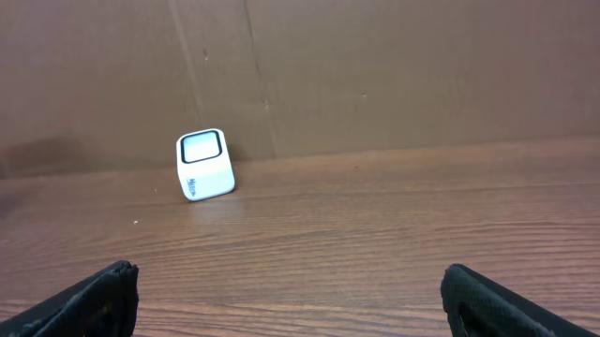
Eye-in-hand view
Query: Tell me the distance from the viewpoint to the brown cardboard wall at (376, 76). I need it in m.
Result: It's roughly 0.555 meters from the lens.
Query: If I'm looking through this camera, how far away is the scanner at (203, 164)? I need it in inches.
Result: Roughly 20.4 inches from the viewpoint.
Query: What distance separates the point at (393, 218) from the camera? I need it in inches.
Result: About 16.1 inches.
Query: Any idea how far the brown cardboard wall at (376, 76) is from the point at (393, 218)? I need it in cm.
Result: They're about 27.8 centimeters apart.
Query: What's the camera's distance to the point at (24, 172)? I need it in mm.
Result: About 800 millimeters from the camera.
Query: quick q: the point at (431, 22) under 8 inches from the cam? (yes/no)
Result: No
